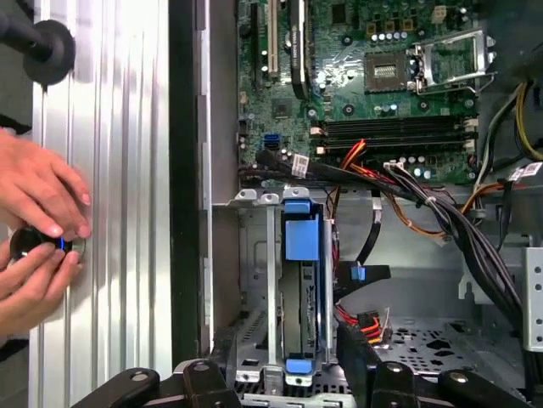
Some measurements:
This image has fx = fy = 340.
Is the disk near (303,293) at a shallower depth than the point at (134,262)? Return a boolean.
True
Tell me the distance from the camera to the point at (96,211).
16.9 inches.
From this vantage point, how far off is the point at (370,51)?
13.8 inches.
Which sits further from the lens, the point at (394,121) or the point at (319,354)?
The point at (394,121).
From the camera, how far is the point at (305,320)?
8.9 inches.
